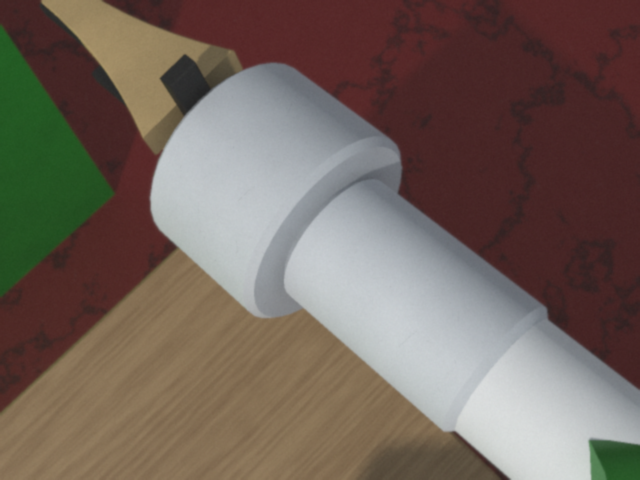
> Give me the range from the camera to the spot at pixel 255,230.
Options: 114.2 cm | 57.1 cm | 14.3 cm | 28.6 cm
28.6 cm
> Give me the range from the camera to the spot at pixel 200,211.
Options: 14.8 cm | 29.8 cm | 21.0 cm
29.8 cm
> Give me the range from the camera to the spot at pixel 146,230.
Options: 130.0 cm | 430.3 cm | 193.8 cm | 288.8 cm
130.0 cm
